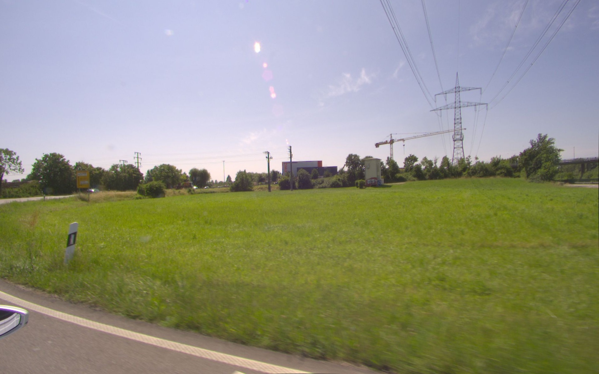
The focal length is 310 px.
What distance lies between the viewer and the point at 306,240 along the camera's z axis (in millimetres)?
10998

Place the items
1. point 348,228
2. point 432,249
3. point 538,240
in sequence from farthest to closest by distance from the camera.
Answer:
point 348,228 > point 538,240 > point 432,249

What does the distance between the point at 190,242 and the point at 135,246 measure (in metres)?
1.80

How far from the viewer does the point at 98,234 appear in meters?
13.6

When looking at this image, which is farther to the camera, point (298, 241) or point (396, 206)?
point (396, 206)

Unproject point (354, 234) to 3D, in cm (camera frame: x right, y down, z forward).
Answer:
(217, 160, 1225)

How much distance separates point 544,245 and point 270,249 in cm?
840

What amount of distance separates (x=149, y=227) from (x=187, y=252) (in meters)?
8.43

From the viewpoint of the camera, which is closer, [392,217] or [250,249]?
[250,249]

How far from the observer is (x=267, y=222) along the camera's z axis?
17165mm

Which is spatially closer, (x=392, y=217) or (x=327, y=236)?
(x=327, y=236)

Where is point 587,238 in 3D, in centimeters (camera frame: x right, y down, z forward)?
(951, 144, 1012)

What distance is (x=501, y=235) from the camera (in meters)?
11.0

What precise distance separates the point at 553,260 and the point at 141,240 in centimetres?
1319

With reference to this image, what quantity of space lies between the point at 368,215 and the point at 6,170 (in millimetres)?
62659

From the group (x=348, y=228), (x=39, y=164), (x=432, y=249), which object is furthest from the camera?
(x=39, y=164)

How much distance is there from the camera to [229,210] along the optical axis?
2666cm

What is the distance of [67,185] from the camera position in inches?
2766

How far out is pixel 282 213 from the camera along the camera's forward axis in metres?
22.3

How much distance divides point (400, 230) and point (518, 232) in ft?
14.3

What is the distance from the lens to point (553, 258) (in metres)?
7.68

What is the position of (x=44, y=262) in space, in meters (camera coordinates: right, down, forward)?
(-4.89, 1.28, 5.85)

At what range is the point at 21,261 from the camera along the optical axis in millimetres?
6137
